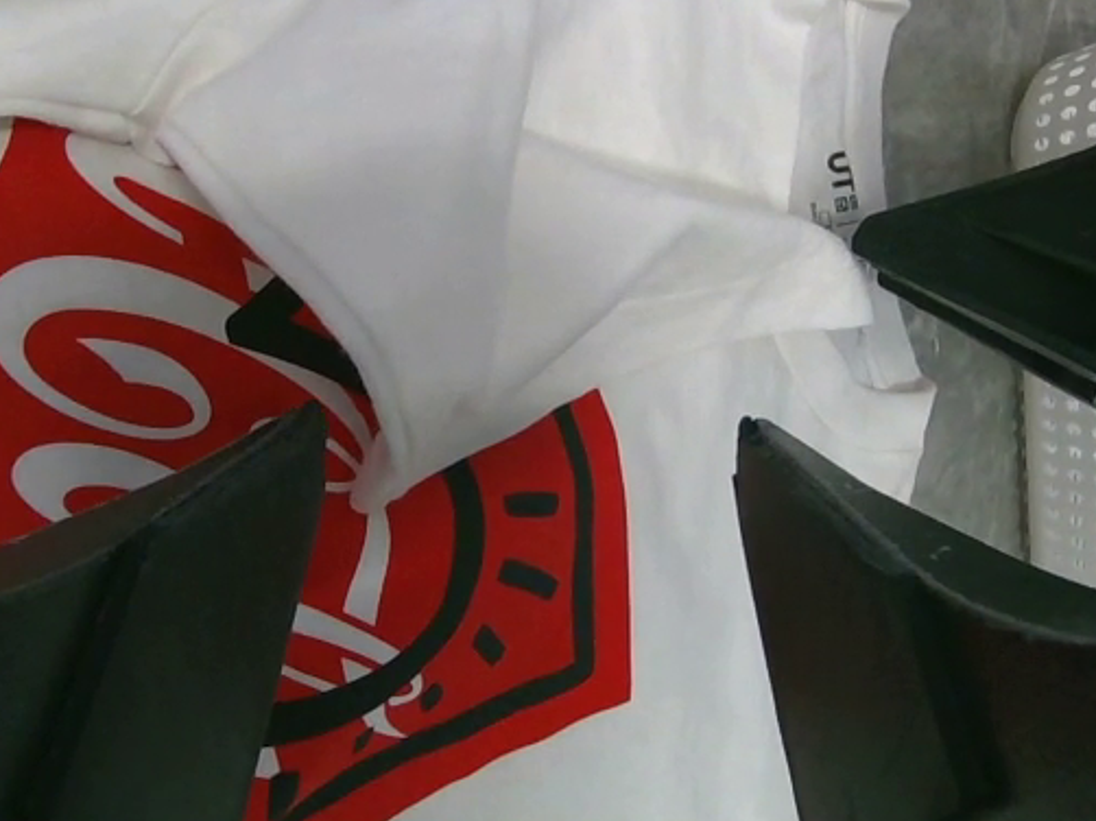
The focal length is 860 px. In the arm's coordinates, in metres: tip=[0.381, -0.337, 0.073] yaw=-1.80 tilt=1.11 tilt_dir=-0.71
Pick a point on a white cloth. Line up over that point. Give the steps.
White cloth: at (474, 57)
Where the gripper would land: (448, 424)
Offset right in the picture ~ -0.002 m
Offset up in the picture ~ 0.069 m
Picture right, in the arm's axes = (cos(yaw), sin(yaw)) = (cos(-1.80), sin(-1.80)) = (-0.227, -0.974)
Picture up, in the arm's axes = (-sin(yaw), cos(yaw)) = (0.974, -0.227)
Move = offset right * picture right + offset up * picture up = -0.002 * (-0.227, -0.974) + 0.069 * (0.974, -0.227) = (0.068, -0.014) m
Target = tip + move = (0.381, -0.337) + (0.068, -0.014) = (0.449, -0.351) m
Length of the move = sqrt(0.068**2 + (-0.014)**2) = 0.069 m
Lined up to begin with (within 0.02 m)? 0.069 >= 0.02, so no
